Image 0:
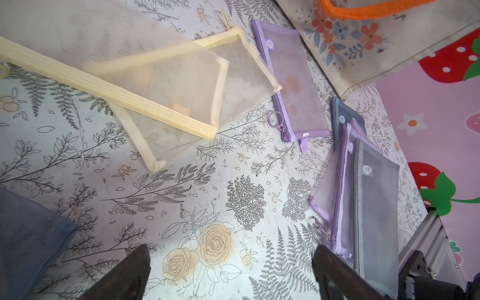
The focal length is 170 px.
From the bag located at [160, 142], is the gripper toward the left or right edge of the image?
right
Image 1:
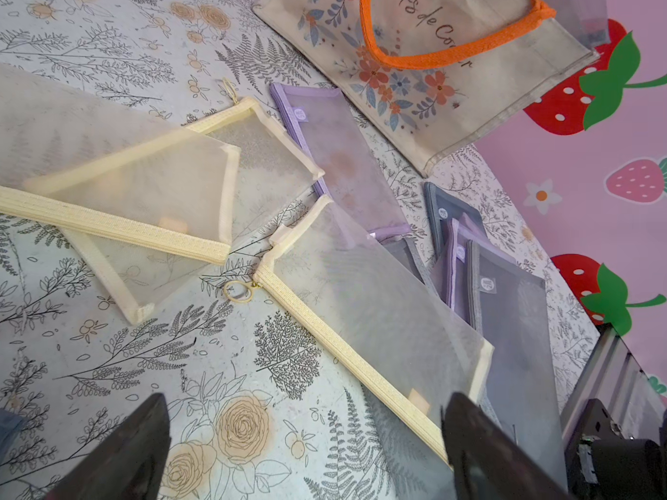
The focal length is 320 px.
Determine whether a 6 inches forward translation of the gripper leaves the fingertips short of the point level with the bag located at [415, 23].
yes
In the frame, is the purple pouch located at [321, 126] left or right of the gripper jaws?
right
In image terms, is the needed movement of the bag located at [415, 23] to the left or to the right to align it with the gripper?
left
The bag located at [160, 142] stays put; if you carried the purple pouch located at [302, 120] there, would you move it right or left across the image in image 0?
left
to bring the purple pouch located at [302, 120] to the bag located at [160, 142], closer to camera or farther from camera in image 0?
closer
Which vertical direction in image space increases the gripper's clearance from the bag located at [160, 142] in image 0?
down
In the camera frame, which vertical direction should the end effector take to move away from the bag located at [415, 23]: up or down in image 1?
down
